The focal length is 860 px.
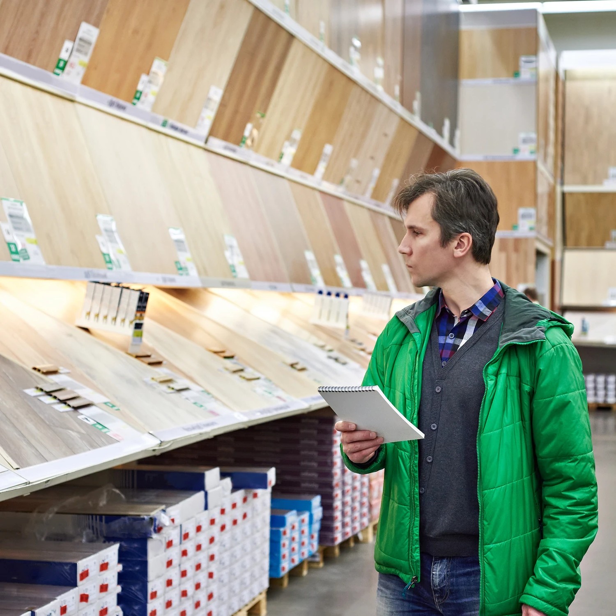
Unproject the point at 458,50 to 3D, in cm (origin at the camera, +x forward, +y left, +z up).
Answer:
(1063, -186, 318)

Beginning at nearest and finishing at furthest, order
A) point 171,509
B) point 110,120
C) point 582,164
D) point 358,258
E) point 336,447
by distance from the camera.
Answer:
1. point 171,509
2. point 110,120
3. point 336,447
4. point 358,258
5. point 582,164

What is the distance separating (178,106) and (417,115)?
4304mm

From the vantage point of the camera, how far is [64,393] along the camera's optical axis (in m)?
2.77

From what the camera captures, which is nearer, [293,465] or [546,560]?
[546,560]

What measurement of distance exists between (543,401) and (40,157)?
2545mm

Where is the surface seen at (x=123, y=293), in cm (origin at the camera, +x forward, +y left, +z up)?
(357, 76, 6)

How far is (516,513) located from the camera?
72.3 inches

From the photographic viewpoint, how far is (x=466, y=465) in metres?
1.91

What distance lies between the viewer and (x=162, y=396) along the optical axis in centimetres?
323

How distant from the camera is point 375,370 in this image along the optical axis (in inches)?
85.4

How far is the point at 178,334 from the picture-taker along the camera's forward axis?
418cm

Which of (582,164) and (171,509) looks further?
(582,164)

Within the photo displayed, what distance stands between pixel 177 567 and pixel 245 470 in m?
0.82

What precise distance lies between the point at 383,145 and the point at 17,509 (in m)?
5.46

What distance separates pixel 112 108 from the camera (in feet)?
13.9

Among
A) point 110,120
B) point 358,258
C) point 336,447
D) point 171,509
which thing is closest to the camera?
point 171,509

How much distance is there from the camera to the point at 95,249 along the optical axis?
3.73m

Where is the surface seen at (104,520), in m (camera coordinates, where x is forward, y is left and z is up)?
(2.93, 0.69, -0.72)

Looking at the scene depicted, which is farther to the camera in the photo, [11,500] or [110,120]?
[110,120]

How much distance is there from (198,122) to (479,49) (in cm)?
657

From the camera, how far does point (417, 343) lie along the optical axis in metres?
2.01

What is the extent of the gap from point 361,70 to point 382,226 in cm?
191
